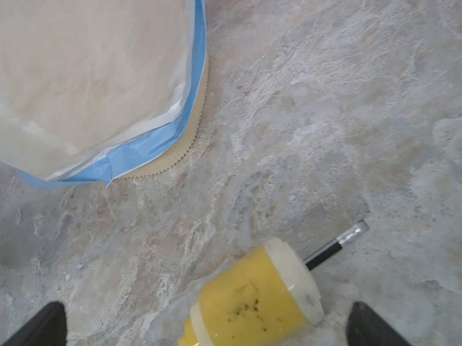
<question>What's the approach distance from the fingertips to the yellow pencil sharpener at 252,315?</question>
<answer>Approx. 0.048 metres.</answer>
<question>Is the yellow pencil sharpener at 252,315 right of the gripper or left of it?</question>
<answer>Right, that's it.</answer>
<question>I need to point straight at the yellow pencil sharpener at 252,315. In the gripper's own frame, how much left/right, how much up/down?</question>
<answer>You'd move 0.021 metres to the right and 0.064 metres down.</answer>
